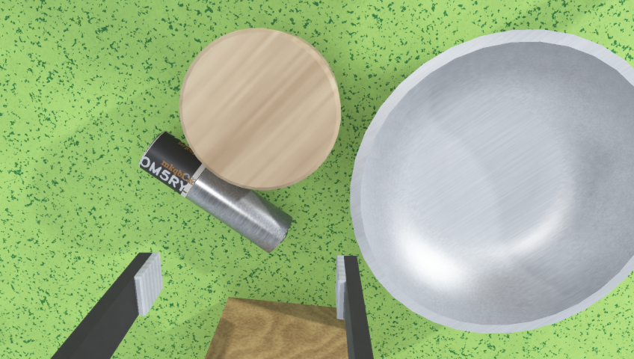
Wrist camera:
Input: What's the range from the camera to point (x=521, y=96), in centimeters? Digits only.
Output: 14.1
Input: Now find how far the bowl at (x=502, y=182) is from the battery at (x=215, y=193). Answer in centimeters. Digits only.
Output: 9.2
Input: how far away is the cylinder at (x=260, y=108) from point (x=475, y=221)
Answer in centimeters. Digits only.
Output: 8.3
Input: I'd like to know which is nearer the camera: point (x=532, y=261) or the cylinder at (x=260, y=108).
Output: cylinder at (x=260, y=108)
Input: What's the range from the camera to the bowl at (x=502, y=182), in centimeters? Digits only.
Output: 15.0
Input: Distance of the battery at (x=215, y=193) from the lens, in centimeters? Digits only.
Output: 14.3
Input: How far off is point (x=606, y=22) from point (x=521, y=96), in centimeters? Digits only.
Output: 3.3
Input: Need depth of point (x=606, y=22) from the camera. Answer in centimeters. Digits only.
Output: 13.9
